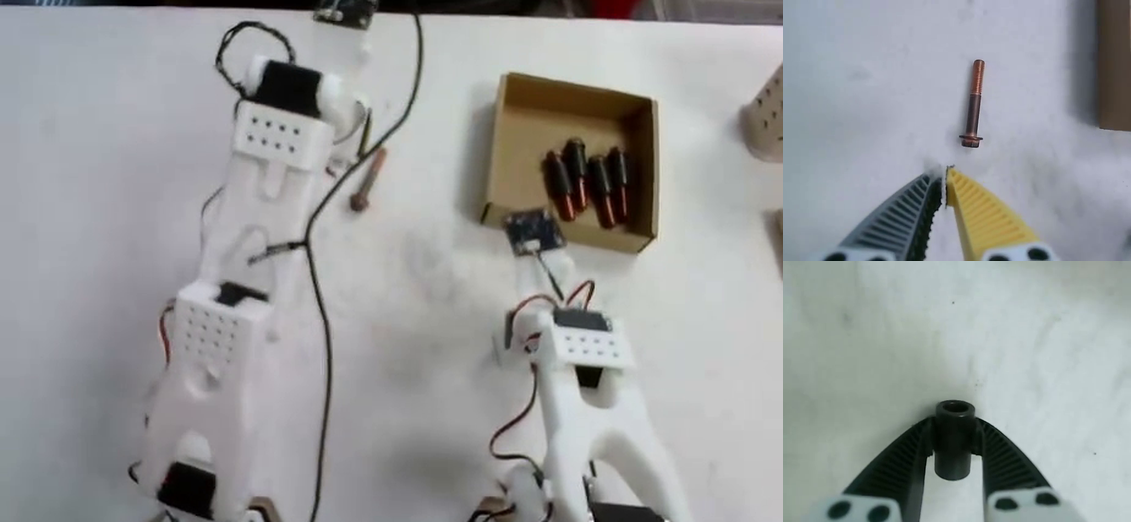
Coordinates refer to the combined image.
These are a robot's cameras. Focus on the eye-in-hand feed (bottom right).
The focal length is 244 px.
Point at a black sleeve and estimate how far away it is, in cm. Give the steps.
Location: (954, 441)
Endpoints: (946, 480), (960, 401)
Size in the image = √((960 - 946)² + (480 - 401)²) = 80 px
Physical size ≈ 4.0 cm
Distance from the camera = focal length · physical size / size in the image = 244 · 4.0 / 80 = 12.2 cm
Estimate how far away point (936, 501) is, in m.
0.136
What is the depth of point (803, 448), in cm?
12.8
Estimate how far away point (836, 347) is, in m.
0.120
